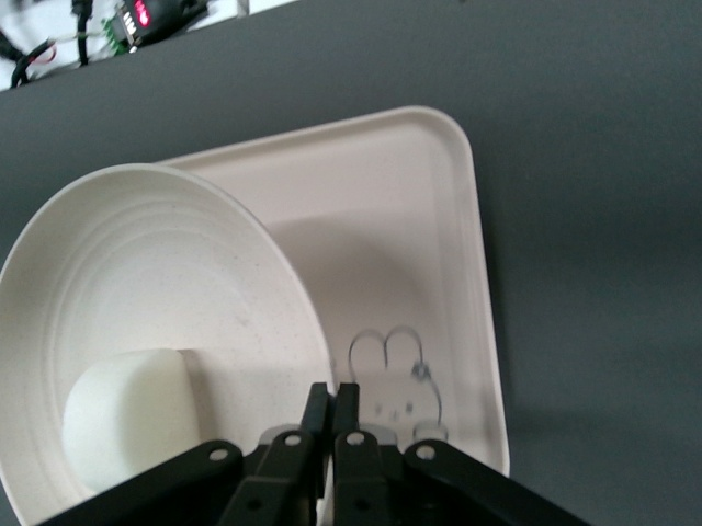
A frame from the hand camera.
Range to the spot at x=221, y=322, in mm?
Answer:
about 192 millimeters
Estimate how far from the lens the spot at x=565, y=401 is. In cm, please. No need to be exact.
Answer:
about 21 centimeters
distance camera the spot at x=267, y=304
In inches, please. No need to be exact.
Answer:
about 7 inches
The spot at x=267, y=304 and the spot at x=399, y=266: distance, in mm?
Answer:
about 88 millimeters
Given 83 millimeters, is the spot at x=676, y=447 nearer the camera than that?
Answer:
no
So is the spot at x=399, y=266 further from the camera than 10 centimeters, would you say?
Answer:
yes
